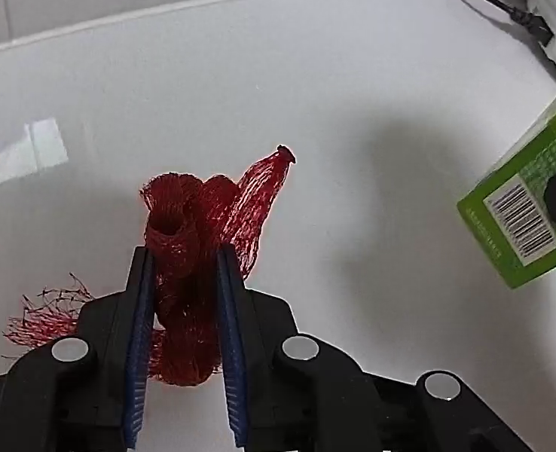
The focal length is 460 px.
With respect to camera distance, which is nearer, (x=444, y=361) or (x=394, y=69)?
(x=444, y=361)

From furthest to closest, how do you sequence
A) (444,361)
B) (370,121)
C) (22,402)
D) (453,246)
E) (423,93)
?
(423,93)
(370,121)
(453,246)
(444,361)
(22,402)

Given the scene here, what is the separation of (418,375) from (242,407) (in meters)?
0.15

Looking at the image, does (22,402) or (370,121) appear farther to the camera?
(370,121)

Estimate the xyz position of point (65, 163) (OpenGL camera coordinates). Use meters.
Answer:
(-0.099, 0.028, -0.199)

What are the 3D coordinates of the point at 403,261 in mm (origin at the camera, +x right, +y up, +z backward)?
(64, -19, -229)

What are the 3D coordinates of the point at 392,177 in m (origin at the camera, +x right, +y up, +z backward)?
(0.064, 0.025, -0.253)

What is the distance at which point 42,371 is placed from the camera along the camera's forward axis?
66mm

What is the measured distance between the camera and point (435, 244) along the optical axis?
0.24 metres

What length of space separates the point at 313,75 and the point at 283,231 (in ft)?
0.36

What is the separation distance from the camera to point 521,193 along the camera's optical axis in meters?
0.17

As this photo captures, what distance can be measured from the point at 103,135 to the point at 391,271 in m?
0.16

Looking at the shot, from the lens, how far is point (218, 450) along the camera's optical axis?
165 millimetres

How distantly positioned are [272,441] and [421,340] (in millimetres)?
159

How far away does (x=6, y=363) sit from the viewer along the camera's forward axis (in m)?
0.15

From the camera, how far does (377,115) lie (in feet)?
0.90

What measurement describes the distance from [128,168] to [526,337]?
0.761ft

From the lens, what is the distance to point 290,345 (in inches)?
3.22

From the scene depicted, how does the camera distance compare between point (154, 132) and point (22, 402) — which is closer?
point (22, 402)

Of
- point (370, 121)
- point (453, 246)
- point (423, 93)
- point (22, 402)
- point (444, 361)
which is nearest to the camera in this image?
point (22, 402)

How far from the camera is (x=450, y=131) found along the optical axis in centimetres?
28.8

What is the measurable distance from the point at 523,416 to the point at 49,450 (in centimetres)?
23.7

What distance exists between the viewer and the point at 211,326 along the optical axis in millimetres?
116
